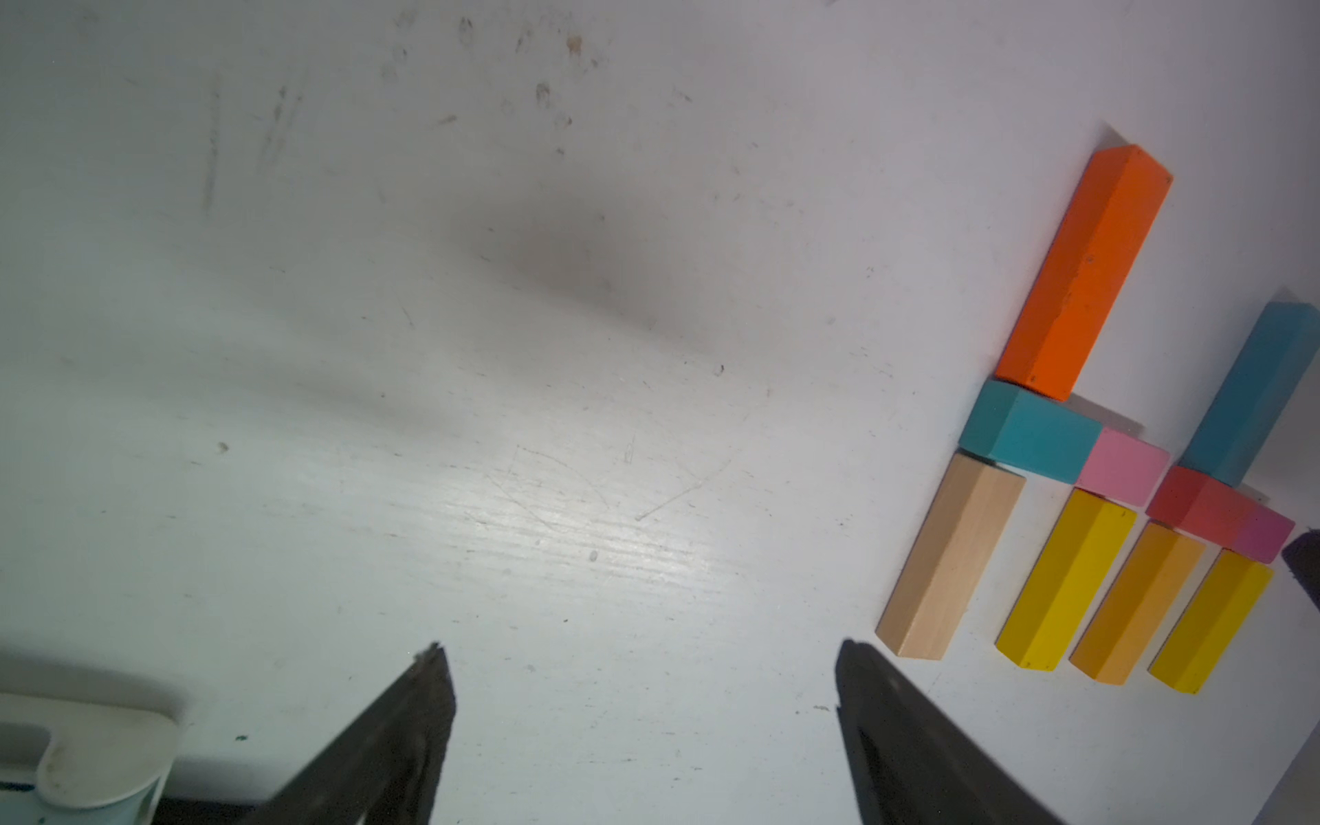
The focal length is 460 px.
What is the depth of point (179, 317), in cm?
11.6
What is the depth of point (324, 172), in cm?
11.6
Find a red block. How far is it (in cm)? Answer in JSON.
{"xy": [1198, 505], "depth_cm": 24.6}
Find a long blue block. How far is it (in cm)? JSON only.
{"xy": [1028, 434], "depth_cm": 18.9}
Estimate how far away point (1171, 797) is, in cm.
34.9
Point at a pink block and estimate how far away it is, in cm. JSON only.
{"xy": [1125, 465], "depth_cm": 21.5}
